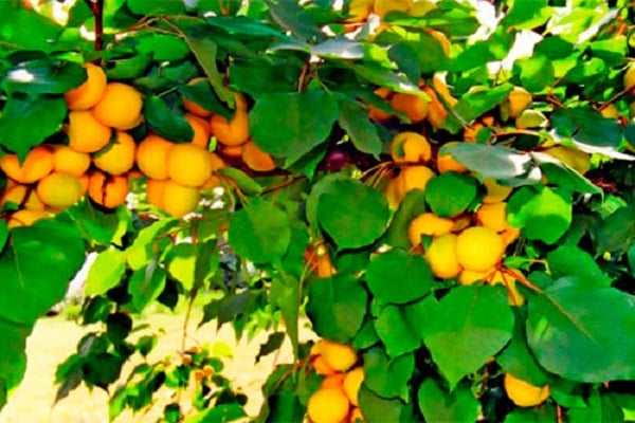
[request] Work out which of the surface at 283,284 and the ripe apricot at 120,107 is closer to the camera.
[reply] ripe apricot at 120,107
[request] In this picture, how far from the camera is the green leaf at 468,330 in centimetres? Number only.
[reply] 99.3
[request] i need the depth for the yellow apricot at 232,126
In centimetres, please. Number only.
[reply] 106.5
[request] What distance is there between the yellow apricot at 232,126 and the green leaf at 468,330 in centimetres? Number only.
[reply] 25.8
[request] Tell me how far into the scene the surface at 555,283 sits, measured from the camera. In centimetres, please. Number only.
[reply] 101.4
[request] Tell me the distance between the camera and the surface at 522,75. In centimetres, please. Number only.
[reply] 116.3
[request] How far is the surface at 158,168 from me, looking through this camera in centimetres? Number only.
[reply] 102.7
